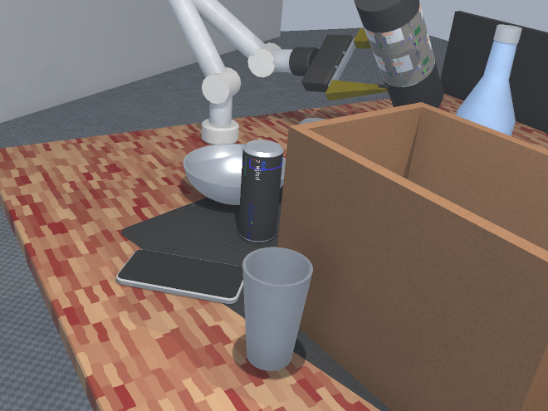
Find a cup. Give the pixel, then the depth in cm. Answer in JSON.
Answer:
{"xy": [274, 304], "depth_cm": 52.9}

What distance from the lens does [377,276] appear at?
1.701 ft

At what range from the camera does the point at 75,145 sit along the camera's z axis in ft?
3.429

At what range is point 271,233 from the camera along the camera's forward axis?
79.6cm

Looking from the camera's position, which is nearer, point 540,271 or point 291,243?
point 540,271

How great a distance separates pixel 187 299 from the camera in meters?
0.672

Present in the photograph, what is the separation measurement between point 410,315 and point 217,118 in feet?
2.236

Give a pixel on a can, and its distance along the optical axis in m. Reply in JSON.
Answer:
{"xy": [260, 190], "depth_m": 0.755}

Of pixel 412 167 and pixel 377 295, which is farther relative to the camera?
pixel 412 167

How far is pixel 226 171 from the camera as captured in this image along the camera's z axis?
37.95 inches

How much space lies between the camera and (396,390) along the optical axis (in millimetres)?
531

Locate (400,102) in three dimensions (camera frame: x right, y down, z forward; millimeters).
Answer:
(212, -172, 970)

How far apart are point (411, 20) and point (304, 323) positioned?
47.9 centimetres

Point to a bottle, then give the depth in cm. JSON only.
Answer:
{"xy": [399, 37], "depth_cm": 85.4}

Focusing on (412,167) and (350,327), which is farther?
(412,167)

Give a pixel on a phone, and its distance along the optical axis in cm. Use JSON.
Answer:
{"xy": [183, 276], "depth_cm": 69.8}

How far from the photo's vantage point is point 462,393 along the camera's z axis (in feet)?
1.532

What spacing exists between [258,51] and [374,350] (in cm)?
70.2

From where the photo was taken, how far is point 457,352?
1.512 ft

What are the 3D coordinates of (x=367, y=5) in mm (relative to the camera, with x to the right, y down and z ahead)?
(134, -287, 834)

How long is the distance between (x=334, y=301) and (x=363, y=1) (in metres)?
0.479
